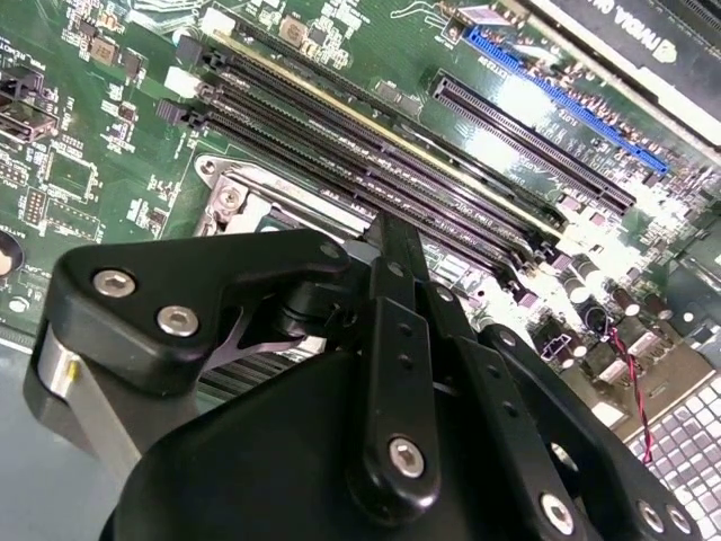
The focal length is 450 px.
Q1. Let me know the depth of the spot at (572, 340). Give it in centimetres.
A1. 20.6 cm.

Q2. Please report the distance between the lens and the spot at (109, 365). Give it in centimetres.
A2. 7.2 cm.

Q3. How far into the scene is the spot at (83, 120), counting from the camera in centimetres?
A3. 16.2 cm.

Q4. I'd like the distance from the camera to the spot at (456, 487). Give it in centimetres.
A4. 7.3 cm.

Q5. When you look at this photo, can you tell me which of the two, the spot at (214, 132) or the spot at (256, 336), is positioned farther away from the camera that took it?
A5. The spot at (214, 132).

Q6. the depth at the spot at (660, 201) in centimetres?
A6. 18.0 cm.

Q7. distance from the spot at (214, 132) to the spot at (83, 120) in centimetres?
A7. 4.8 cm.

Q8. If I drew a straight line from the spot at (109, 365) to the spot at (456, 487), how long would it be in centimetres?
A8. 6.0 cm.

